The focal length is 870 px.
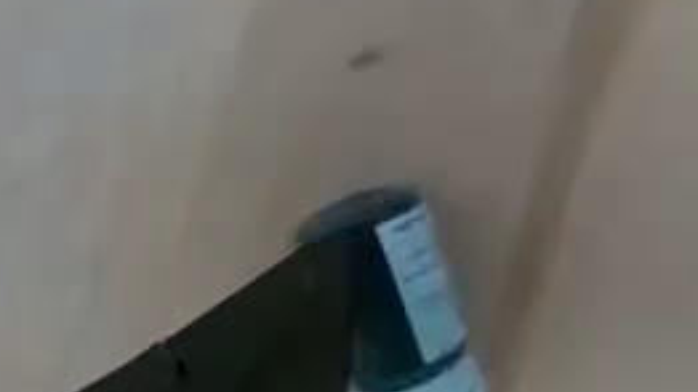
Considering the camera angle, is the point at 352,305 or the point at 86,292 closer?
the point at 352,305

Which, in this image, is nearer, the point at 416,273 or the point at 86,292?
the point at 416,273

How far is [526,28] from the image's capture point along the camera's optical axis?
11.9cm

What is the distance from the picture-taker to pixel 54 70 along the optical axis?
0.128 meters

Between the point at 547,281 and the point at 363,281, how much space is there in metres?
0.032

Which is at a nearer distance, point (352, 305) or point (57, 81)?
point (352, 305)

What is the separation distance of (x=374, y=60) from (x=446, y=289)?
34mm

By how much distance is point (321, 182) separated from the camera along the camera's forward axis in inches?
4.98

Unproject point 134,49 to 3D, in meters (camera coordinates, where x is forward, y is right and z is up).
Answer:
(0.126, -0.030, 0.021)

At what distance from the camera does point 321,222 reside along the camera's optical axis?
0.125 m

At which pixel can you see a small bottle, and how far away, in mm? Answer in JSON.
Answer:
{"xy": [403, 350], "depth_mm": 109}

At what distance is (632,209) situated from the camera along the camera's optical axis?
12.2cm

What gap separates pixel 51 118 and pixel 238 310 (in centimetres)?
5.8

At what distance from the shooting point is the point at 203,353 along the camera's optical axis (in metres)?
0.077

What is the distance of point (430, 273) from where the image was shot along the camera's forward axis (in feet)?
0.360

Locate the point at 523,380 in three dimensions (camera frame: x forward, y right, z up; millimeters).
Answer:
(128, 26, -27)

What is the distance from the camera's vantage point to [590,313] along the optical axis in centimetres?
12.5
